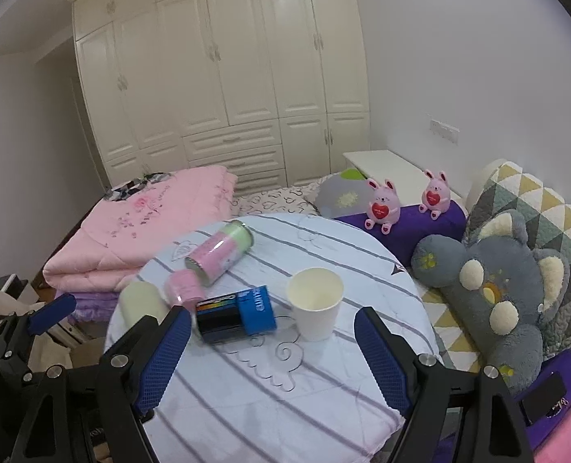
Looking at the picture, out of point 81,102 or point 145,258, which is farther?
point 81,102

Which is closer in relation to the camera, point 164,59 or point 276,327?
point 276,327

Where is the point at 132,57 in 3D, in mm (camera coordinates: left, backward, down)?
(1164, -1346, -1404)

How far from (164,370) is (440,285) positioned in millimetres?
852

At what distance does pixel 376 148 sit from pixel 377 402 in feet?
6.702

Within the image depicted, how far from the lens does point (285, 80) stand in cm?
169.0

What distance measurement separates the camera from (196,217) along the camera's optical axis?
104.3cm

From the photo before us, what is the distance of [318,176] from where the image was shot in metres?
2.155

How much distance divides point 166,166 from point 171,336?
2.126 meters

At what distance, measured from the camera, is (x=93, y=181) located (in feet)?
9.272

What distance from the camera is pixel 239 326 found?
12.22 inches

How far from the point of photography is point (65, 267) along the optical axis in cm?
82.3

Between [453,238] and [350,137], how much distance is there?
1476 mm

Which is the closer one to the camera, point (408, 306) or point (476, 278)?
point (408, 306)

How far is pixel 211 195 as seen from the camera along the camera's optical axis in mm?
1234

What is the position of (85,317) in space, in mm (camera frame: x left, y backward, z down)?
(961, -876, 405)

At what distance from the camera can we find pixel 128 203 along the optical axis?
121.0 centimetres

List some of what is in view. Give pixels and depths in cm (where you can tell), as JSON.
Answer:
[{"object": "grey plush", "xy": [496, 291]}, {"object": "cup", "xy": [316, 302], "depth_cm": 31.9}]
